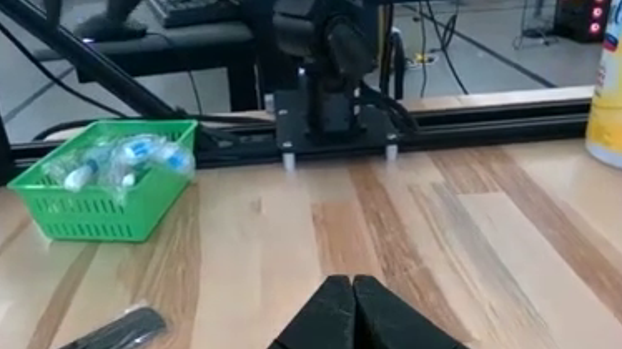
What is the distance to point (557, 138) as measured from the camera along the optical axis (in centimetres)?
59.0

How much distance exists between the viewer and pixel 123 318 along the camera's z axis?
0.353 meters

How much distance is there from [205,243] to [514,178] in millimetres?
290

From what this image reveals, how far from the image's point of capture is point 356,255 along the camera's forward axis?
40.9cm

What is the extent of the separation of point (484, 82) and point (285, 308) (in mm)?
3243

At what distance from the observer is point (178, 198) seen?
1.673 feet

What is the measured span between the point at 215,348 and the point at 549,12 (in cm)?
523.8

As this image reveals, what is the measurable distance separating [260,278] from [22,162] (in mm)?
342

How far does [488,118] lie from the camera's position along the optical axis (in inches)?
24.52

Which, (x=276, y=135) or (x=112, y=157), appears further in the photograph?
(x=276, y=135)

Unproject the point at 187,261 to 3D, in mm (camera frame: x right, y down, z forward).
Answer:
(-95, 67, 411)

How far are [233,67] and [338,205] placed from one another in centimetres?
54.4

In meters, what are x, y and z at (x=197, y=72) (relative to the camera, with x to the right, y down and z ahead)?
(-0.197, -0.176, 0.945)

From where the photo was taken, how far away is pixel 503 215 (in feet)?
1.476

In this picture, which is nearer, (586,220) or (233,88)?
(586,220)

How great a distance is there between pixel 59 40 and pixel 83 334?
0.967 feet

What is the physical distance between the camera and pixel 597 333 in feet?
1.048

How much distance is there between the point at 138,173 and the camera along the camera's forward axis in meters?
0.418

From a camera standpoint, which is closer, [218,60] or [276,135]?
[276,135]

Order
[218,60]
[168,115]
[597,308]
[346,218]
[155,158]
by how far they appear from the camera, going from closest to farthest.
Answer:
1. [597,308]
2. [155,158]
3. [346,218]
4. [168,115]
5. [218,60]

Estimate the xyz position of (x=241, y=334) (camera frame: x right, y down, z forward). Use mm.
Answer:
(-43, 100, 333)

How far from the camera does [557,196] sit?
1.557 feet

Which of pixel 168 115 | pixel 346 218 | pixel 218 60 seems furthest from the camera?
pixel 218 60
